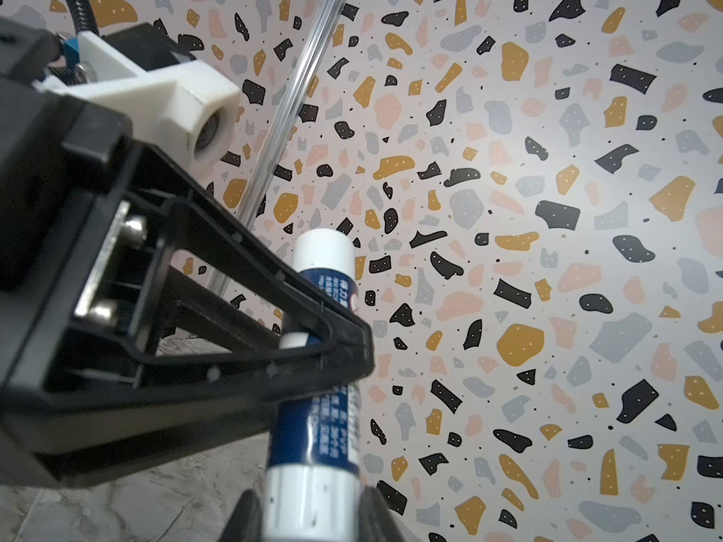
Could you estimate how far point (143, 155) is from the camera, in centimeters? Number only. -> 8.7
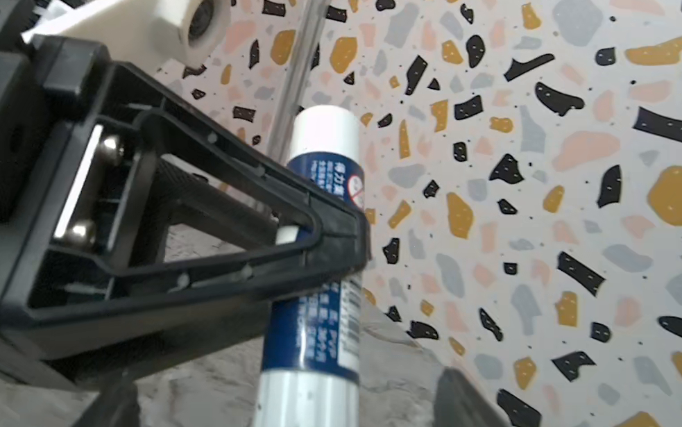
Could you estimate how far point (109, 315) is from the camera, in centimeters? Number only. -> 9.4
